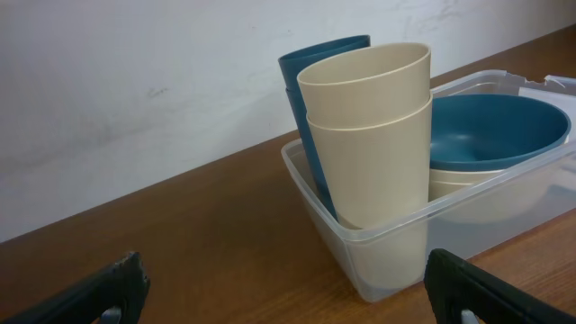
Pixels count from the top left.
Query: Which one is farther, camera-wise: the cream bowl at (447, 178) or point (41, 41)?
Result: Probably point (41, 41).
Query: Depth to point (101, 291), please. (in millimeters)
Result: Approximately 72 millimeters.
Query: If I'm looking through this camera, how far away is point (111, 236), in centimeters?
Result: 47.9 centimeters or so.
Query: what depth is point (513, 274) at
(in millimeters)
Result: Around 258 millimeters.
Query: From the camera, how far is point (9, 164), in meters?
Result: I'd estimate 0.510 meters.
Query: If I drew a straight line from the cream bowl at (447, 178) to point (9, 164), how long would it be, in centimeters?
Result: I get 68.5 centimeters.
